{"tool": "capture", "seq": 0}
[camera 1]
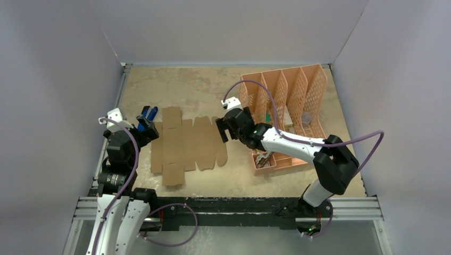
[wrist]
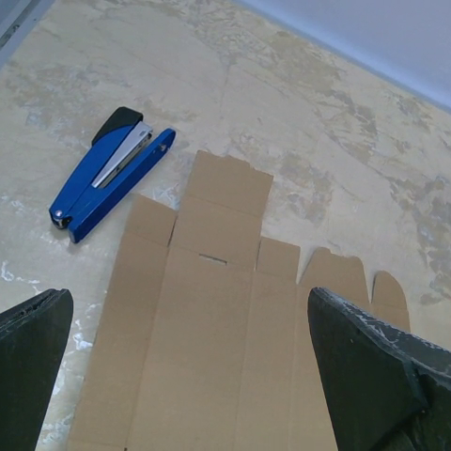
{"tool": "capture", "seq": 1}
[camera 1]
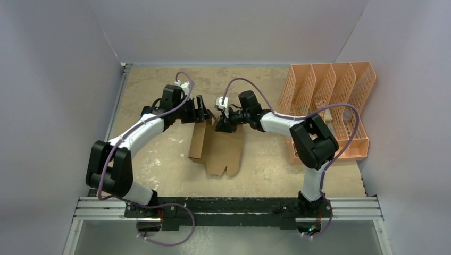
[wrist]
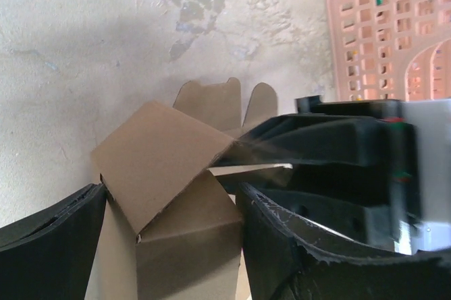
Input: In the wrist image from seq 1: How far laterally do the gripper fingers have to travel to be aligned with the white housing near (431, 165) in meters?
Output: right: 0.118 meters
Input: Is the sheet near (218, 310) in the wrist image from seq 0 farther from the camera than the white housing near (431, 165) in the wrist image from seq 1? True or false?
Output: true
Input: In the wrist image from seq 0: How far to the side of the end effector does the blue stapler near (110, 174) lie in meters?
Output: left: 0.086 meters
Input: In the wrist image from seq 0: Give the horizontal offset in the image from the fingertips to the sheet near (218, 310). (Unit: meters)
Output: right: 0.017 meters
